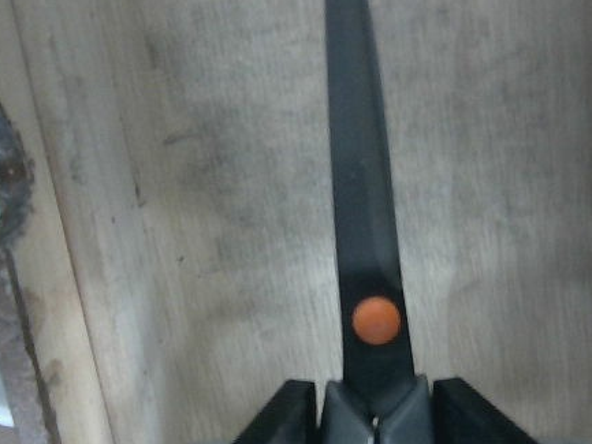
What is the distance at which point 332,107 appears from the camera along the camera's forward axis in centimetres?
14.2

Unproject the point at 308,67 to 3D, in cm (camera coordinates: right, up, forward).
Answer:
(0.4, 5.2, 21.7)

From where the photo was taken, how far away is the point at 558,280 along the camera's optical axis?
0.22 m

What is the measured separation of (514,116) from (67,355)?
15.8cm

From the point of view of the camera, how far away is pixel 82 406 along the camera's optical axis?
0.18 meters

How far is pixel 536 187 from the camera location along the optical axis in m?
0.21

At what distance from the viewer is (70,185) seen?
19.6 centimetres

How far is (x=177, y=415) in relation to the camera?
230 millimetres

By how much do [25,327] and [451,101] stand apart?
0.15 m

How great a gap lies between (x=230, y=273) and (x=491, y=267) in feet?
0.30

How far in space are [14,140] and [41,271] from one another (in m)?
0.04

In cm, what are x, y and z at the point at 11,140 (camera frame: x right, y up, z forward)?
(-7.5, 2.2, 17.5)

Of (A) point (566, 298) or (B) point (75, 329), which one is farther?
(A) point (566, 298)

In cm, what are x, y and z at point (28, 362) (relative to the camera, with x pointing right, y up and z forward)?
(-6.9, -3.7, 16.8)

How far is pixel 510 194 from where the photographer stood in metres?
0.22

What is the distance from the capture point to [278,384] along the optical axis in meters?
0.23

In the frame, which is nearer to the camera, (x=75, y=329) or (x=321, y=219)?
(x=75, y=329)

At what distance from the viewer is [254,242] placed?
8.92 inches

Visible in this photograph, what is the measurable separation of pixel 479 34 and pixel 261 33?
0.07 metres

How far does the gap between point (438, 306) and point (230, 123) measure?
0.10 metres

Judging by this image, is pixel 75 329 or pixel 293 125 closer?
pixel 75 329
